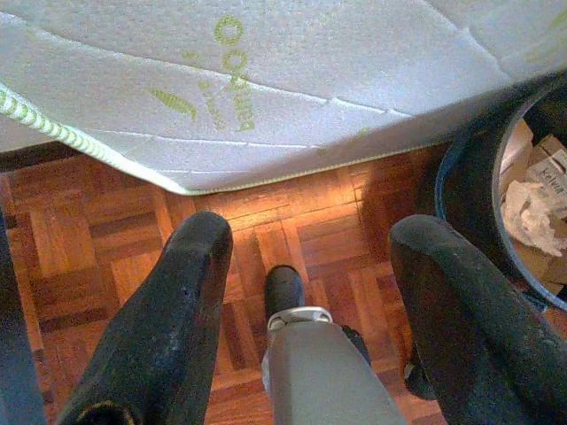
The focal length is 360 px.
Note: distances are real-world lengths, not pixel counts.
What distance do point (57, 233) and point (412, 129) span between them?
2.050 ft

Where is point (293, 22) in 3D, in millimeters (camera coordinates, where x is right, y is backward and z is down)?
(4, -176, -92)

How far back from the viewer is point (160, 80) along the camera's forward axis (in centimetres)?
20.0

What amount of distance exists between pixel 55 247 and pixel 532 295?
737 mm

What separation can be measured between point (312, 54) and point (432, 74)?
141 mm

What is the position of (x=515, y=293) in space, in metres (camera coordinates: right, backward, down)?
(0.042, -0.065, 0.015)

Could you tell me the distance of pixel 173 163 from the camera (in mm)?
388

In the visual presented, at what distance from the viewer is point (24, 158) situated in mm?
644

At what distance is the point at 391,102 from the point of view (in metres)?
0.352

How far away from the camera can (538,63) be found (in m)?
0.346

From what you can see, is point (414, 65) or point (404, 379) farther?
point (404, 379)

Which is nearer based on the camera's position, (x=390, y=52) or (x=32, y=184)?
(x=390, y=52)

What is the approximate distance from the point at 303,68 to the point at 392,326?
561 mm

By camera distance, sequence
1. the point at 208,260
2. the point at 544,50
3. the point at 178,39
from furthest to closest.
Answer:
1. the point at 544,50
2. the point at 178,39
3. the point at 208,260

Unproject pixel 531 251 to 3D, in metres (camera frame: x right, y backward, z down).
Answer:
(0.358, -0.526, 0.058)

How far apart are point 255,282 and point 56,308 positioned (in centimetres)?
35.9

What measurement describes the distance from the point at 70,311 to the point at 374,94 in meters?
0.635

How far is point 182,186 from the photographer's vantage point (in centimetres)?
52.3

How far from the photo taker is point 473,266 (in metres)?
0.071

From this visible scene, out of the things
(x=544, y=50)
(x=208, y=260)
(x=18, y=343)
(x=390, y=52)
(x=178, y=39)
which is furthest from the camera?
(x=18, y=343)

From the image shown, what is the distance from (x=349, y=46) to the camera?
0.704 feet

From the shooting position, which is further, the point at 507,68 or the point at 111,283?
the point at 111,283

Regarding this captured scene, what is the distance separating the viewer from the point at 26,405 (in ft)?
2.017
